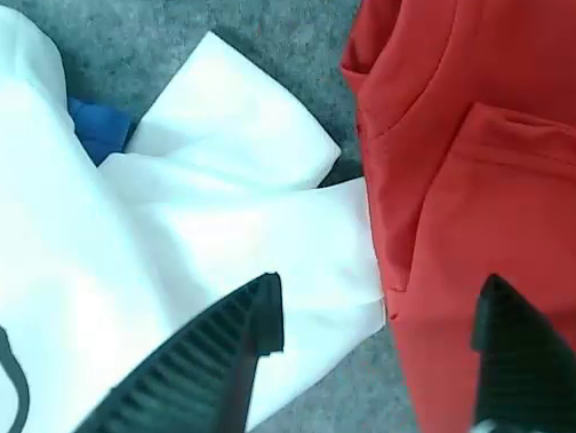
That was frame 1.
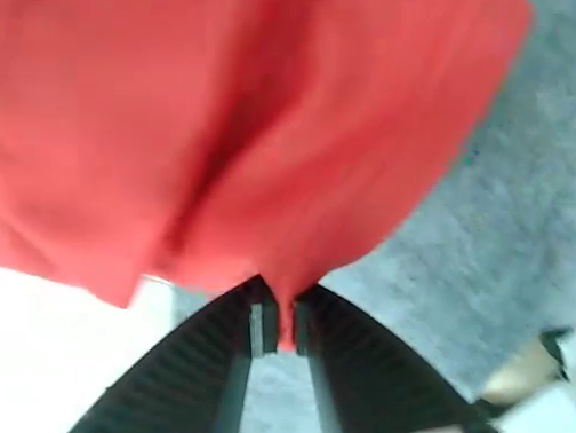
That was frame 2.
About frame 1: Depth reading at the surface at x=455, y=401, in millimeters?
~195 millimetres

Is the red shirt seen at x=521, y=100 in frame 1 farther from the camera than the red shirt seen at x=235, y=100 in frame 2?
Yes

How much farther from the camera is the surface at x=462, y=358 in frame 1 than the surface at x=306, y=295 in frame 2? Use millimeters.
57 millimetres

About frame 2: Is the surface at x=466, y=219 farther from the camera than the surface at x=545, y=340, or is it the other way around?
The surface at x=545, y=340

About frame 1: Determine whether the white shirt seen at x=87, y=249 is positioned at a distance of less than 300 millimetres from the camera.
Yes

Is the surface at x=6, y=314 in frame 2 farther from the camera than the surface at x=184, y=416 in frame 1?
Yes

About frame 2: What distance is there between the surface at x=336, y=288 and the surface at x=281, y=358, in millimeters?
~34 millimetres

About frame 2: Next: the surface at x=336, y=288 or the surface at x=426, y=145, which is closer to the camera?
The surface at x=426, y=145

